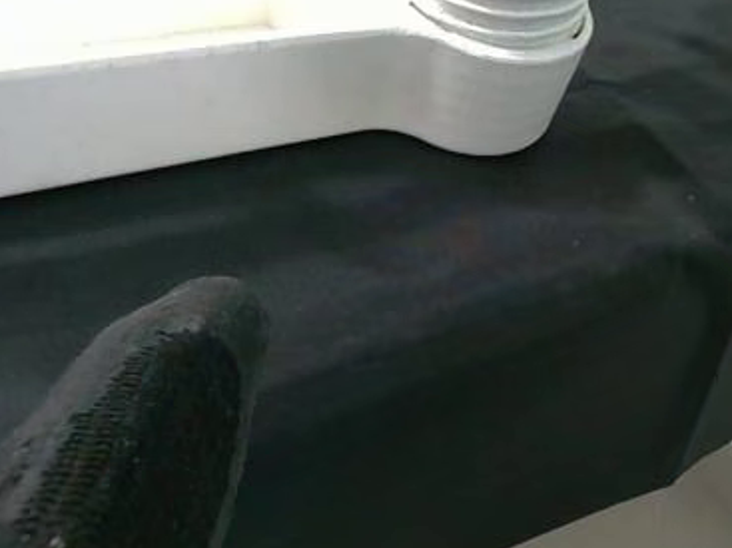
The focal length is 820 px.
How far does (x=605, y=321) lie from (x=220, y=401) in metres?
0.143

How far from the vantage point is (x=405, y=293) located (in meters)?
0.190

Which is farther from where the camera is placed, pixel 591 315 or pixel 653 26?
pixel 653 26

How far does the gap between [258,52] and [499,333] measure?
87mm

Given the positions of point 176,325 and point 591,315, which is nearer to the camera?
point 176,325

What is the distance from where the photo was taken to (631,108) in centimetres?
25.0

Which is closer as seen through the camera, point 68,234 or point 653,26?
point 68,234

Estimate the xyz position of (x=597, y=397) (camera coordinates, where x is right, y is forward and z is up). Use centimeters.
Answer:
(6.3, 21.4, -3.4)

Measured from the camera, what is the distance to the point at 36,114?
0.176 metres

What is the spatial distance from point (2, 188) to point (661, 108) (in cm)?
19.2

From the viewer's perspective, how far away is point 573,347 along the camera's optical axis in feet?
0.660

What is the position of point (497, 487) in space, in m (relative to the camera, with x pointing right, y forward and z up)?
(0.036, 0.216, -0.057)

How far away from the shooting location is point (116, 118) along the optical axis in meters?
0.185

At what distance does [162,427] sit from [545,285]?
0.137 metres

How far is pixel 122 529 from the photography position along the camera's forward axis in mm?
69

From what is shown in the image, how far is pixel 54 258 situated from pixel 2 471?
0.414 ft

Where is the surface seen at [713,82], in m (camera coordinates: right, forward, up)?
(0.123, 0.268, 0.068)

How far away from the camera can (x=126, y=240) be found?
0.628 ft

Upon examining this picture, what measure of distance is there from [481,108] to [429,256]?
4.7cm

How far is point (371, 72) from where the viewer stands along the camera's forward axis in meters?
0.204

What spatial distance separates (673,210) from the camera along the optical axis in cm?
22.1

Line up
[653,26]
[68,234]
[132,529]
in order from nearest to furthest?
[132,529] → [68,234] → [653,26]

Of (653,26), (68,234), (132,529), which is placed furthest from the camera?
(653,26)
